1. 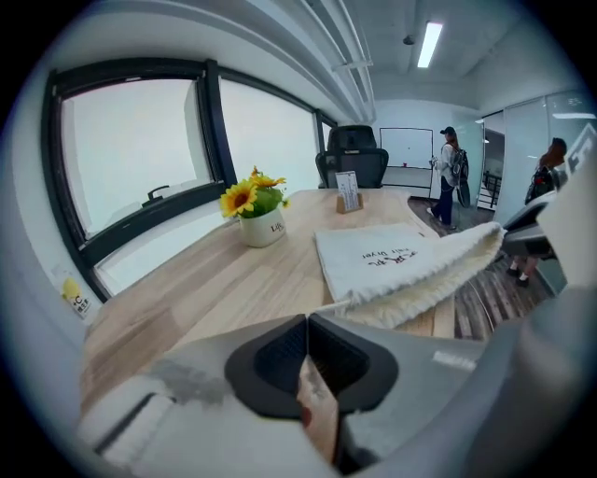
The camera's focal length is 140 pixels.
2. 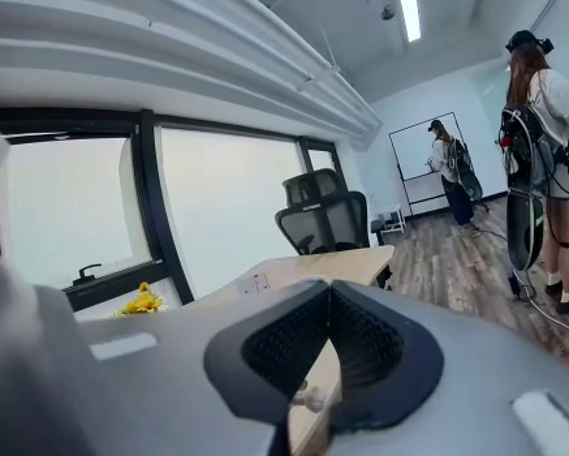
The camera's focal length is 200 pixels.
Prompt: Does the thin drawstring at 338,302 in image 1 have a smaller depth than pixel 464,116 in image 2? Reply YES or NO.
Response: YES

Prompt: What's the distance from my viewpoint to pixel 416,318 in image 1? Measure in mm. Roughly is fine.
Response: 138 millimeters

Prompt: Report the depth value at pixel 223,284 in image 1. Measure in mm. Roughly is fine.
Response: 248 millimeters

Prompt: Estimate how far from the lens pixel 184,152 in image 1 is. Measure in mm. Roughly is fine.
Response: 578 millimeters

